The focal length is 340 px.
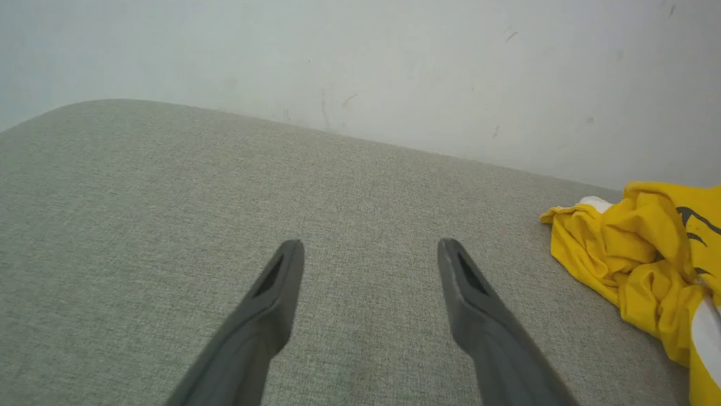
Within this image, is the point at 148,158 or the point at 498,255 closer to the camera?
the point at 498,255

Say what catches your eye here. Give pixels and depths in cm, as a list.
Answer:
- pale wall (357, 42): 45.9 cm
- garment (705, 258): 17.3 cm

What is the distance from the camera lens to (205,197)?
0.257 metres

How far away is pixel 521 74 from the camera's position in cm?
45.0

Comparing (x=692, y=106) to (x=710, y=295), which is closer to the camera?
(x=710, y=295)

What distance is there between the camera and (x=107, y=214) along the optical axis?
234 millimetres

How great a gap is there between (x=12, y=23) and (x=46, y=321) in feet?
1.947

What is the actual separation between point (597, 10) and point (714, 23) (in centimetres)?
15.0

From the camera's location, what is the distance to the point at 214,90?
20.96 inches

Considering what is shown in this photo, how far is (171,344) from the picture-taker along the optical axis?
16.7 centimetres

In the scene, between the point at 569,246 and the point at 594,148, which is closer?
the point at 569,246

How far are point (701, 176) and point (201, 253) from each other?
2.286 feet

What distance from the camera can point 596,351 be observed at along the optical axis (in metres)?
0.185

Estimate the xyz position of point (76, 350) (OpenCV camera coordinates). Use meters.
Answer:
(-0.131, 0.068, 0.162)

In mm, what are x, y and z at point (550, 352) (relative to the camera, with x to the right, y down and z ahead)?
(104, 83, 181)

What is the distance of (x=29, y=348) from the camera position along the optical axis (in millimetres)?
160

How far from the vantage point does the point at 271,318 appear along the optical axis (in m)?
0.077

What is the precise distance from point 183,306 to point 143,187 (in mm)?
124
